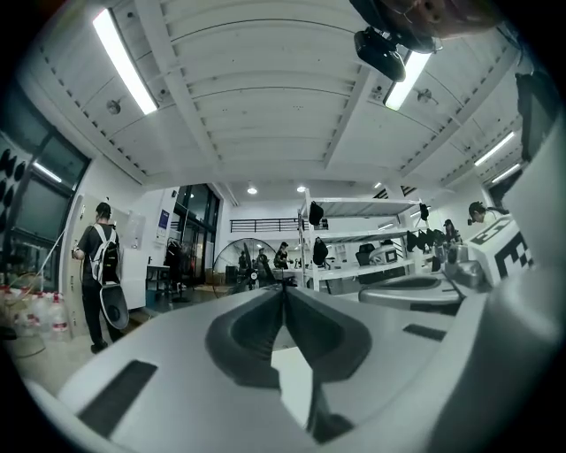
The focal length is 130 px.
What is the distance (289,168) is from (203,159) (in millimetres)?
1536

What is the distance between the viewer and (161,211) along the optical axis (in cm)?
268.0

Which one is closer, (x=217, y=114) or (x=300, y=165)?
(x=217, y=114)

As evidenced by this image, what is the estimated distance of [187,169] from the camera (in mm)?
2180

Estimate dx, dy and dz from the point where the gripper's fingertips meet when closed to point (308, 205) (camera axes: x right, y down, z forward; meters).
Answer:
(0.284, -0.254, 1.384)

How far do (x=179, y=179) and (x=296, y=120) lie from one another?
7.787 ft

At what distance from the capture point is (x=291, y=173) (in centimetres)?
228.7

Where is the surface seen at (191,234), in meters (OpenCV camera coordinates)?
(-3.424, 0.405, 4.454)

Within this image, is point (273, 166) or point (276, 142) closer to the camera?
point (276, 142)

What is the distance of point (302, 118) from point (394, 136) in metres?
1.605

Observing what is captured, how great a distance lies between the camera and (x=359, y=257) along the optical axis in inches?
102.15

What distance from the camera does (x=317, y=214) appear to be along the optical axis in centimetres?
139.0

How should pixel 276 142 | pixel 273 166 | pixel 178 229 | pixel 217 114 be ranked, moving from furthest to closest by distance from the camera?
pixel 178 229 → pixel 273 166 → pixel 276 142 → pixel 217 114

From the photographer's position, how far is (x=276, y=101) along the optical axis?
124.4 centimetres

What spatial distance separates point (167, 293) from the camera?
2394 mm

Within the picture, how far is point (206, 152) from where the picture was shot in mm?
1696

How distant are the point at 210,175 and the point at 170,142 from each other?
0.901 metres

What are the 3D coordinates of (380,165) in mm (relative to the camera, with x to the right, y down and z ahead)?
(2067, -1230, 2312)

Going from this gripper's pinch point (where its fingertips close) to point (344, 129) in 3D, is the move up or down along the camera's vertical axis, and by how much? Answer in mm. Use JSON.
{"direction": "up", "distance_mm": 1302}

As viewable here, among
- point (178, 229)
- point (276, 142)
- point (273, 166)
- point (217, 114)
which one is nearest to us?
point (217, 114)

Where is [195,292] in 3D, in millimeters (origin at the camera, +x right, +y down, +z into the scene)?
(-2584, 2047, 3275)

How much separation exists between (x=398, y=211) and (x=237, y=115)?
2973 mm

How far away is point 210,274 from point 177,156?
4.786m

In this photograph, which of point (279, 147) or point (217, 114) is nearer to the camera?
point (217, 114)

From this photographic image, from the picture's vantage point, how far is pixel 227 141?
69.36 inches

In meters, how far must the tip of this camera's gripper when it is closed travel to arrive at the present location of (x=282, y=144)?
2.214

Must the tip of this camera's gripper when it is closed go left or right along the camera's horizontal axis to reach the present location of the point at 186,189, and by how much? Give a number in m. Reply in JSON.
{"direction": "left", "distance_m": 3.507}
